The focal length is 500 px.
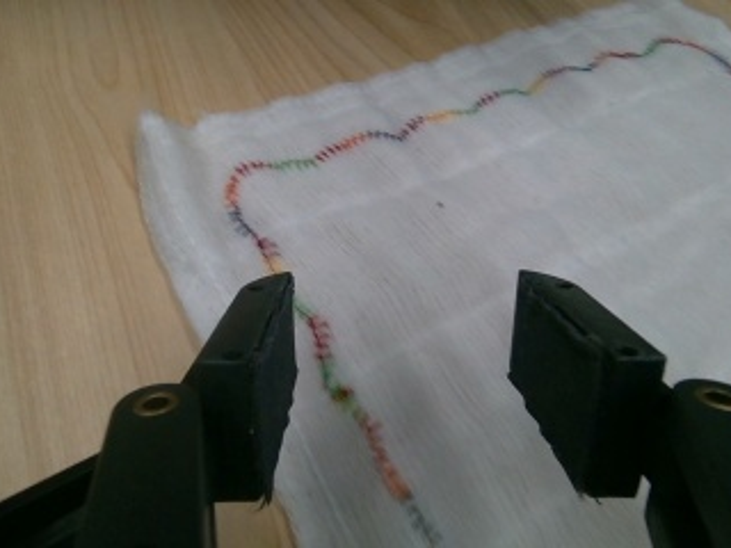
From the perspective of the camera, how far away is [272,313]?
83mm

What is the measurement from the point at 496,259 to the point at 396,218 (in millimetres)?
34

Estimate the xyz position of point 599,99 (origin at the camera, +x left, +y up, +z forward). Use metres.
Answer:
(-0.093, 0.070, 0.198)

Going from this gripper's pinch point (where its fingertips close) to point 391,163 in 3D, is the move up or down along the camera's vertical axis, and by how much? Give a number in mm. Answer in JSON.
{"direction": "up", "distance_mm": 44}

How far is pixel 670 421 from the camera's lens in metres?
0.07

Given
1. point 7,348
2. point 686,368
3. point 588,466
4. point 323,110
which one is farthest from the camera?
point 323,110

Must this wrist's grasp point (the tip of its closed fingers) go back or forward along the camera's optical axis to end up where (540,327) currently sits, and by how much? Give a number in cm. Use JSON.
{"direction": "back", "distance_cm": 2.6}

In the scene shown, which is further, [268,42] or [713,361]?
[268,42]

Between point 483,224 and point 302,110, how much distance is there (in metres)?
0.07

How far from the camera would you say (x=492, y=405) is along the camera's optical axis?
13.2 centimetres

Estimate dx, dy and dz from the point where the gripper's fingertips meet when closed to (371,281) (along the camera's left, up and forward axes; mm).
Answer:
(6, 4, 33)

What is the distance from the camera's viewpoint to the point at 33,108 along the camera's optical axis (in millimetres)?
162

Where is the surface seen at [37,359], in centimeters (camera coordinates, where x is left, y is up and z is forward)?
(8.3, -2.2, 12.4)

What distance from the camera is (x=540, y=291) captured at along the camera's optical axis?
0.09m

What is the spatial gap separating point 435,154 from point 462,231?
0.03 meters

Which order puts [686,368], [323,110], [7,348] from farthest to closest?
[323,110] → [686,368] → [7,348]

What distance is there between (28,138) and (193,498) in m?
0.15

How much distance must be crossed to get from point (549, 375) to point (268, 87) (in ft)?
0.47

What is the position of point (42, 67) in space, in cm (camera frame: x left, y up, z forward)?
(11.3, 7.2, 17.2)

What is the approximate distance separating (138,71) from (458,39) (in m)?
0.13

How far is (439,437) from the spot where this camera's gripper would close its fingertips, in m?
0.04

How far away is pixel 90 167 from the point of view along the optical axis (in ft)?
0.51

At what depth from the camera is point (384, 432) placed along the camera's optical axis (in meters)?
0.12

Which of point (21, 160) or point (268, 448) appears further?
point (21, 160)

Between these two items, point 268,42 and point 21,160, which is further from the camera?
point 268,42

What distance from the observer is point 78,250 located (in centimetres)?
14.0

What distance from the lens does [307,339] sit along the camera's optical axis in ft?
0.44
